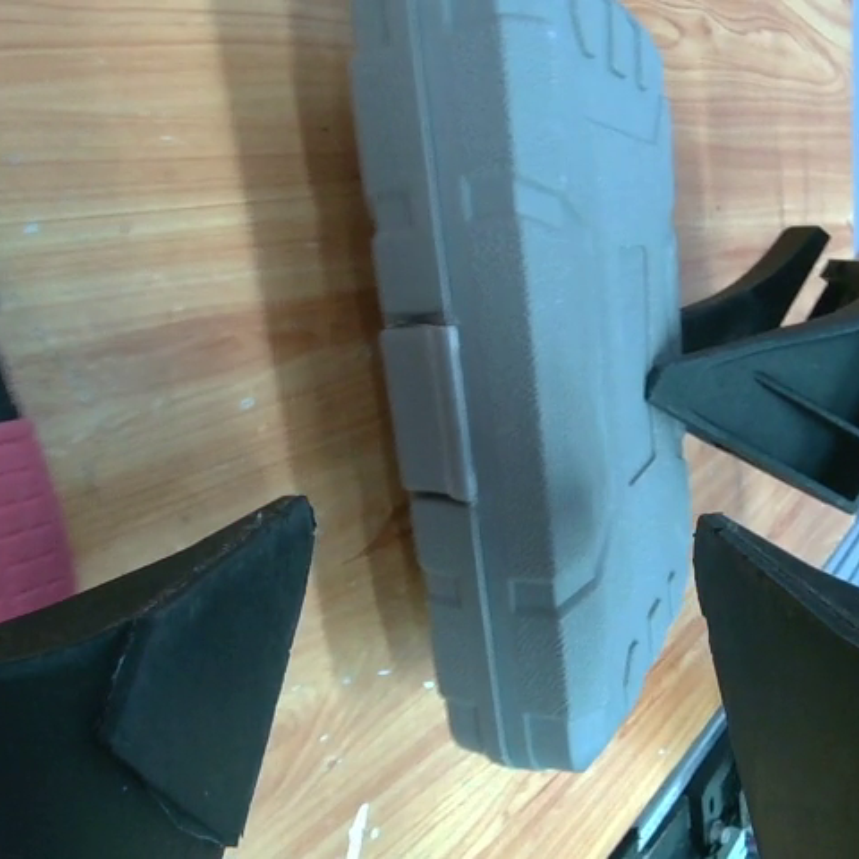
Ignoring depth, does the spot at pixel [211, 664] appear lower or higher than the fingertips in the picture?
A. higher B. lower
B. lower
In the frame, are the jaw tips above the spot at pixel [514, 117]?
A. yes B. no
B. no
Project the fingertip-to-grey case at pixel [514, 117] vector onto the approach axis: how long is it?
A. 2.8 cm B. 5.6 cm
B. 5.6 cm
